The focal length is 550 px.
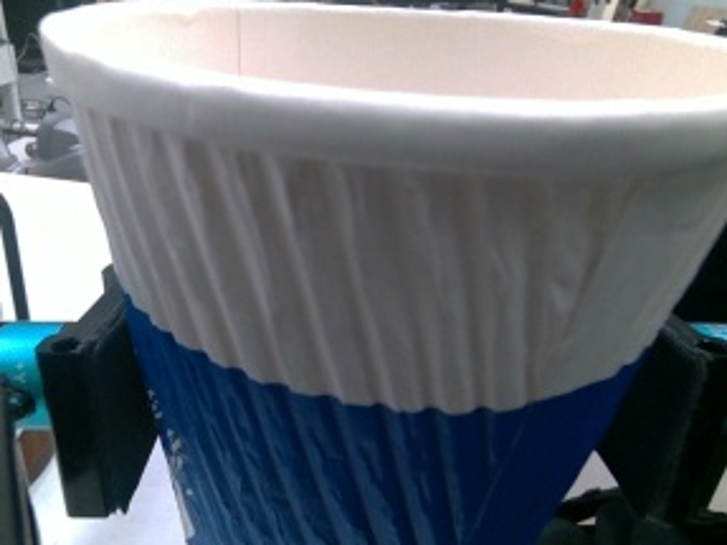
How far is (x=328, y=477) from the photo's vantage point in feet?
0.22

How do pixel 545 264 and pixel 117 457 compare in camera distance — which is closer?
pixel 545 264

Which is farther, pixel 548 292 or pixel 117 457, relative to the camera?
pixel 117 457

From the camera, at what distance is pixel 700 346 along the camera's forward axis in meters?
0.08

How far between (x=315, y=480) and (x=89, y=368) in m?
0.03

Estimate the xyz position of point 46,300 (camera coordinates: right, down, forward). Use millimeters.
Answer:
(-222, 20, 364)

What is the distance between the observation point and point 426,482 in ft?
0.22

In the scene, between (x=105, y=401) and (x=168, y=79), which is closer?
(x=168, y=79)

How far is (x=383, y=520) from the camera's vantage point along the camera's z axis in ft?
0.23

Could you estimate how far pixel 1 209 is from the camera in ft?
0.73

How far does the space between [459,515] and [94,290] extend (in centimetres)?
37.7

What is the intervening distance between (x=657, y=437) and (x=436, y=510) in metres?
0.04

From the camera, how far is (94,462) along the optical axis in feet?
0.24

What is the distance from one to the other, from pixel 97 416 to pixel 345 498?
0.115 feet

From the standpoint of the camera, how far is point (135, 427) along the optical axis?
0.08 metres

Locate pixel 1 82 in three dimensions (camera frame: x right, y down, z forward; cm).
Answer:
(-152.6, -80.3, 216.5)

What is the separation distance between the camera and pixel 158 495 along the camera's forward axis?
9.84 inches

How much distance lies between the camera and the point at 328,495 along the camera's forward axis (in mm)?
69

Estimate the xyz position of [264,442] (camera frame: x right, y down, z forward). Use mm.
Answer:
(-12, 21, 67)

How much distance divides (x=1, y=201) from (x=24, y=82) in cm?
333.9

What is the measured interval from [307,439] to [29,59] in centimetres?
388.1
